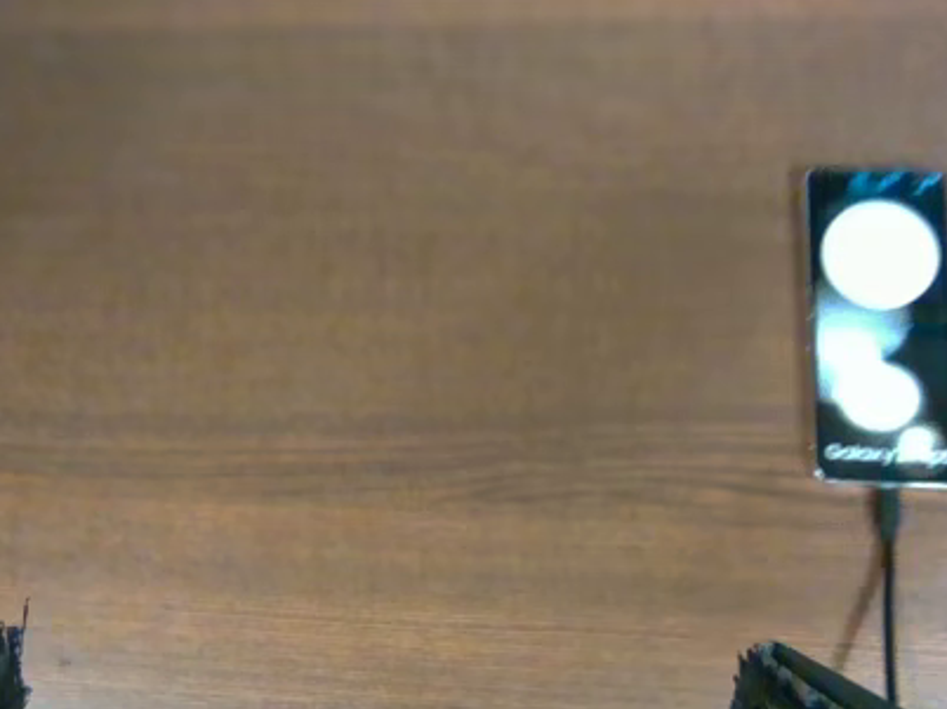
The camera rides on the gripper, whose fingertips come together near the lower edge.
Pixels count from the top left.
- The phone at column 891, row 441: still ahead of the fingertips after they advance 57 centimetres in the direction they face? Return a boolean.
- False
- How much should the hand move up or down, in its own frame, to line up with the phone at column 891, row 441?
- Down by 10.7 centimetres
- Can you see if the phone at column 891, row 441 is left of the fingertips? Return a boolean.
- False
